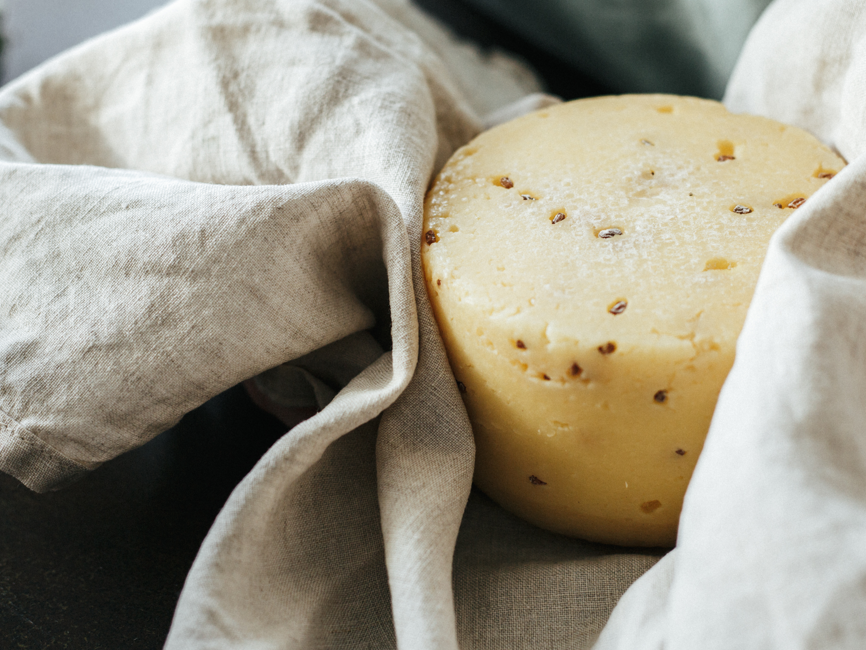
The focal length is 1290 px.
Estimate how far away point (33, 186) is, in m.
0.370
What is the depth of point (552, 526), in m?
0.367
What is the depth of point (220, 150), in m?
0.403
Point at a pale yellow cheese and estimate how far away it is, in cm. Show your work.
Location: (603, 295)
Opposite edges: (532, 521), (666, 98)
Span in the image = √((666 − 532)² + (521 − 98)²) = 444 px
Actual span ≈ 12.0 cm
Depth = focal length × actual span ÷ span in the image = 1290 × 12.0 ÷ 444 = 34.9 cm
